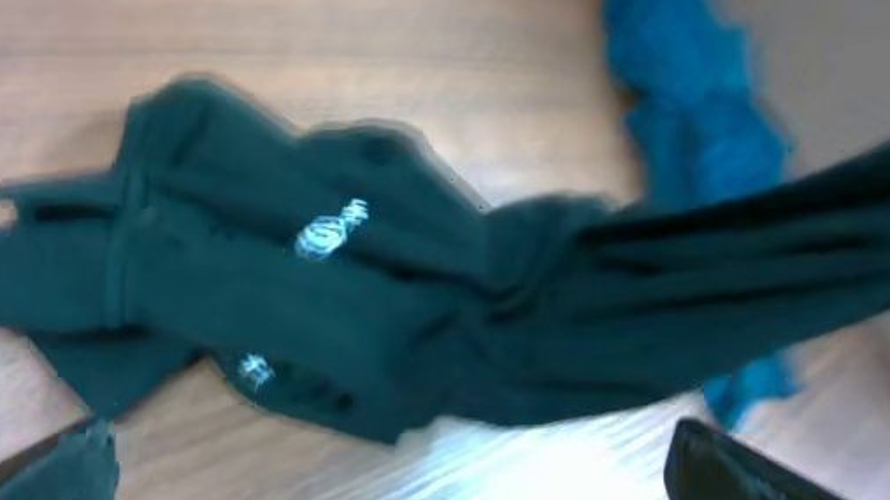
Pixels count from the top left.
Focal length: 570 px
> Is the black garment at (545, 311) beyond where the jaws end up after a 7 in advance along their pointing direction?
yes
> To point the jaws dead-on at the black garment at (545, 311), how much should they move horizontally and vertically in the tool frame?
right 4 in, down 5 in
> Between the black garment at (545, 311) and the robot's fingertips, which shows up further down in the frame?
the robot's fingertips
